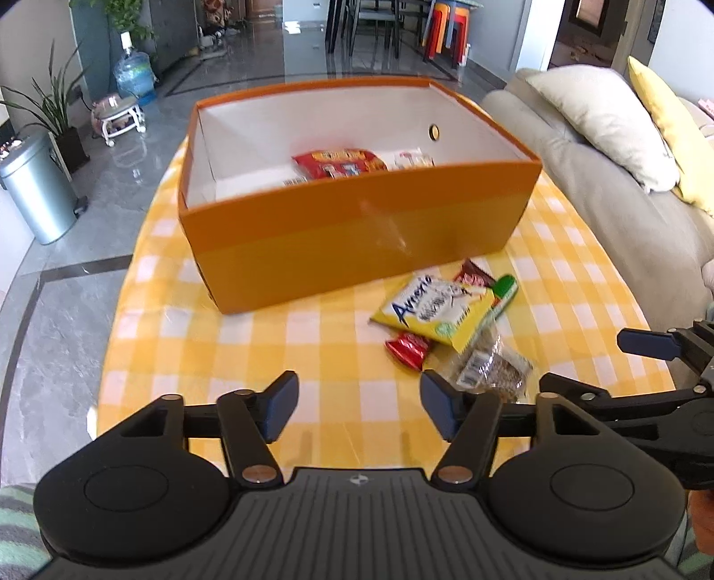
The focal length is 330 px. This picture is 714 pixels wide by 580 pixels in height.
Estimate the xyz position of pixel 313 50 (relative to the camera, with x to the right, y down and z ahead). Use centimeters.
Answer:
(-40.6, -220.4, 234.1)

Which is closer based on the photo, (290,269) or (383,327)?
(290,269)

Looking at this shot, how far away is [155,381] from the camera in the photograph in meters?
0.226

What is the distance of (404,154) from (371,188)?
0.263m

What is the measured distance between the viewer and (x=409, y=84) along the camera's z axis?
35.7cm

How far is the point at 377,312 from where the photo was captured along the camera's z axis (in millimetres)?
265

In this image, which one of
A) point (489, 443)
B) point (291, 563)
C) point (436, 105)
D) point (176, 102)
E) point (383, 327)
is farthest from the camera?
point (176, 102)

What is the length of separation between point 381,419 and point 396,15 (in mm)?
2988

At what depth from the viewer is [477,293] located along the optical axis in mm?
250

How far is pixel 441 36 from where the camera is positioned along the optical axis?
1.956 metres

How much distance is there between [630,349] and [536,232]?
0.216 m

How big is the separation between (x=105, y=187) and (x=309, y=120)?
4.128 ft

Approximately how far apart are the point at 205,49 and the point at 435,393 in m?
4.050

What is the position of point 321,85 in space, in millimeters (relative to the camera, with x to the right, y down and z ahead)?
(-44, -245, 324)

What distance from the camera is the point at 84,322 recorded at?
0.682 meters

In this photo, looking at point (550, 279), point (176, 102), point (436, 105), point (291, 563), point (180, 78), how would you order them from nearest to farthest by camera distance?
1. point (291, 563)
2. point (550, 279)
3. point (436, 105)
4. point (176, 102)
5. point (180, 78)

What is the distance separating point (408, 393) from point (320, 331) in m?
0.085

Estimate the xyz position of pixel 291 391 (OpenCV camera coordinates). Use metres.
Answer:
(-0.027, 0.037, 0.126)

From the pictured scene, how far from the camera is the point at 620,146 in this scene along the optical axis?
49.0 cm

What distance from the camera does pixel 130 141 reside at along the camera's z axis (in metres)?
1.288

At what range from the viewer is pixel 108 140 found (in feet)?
4.075

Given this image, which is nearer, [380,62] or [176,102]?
[176,102]

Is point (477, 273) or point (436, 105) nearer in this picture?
point (477, 273)
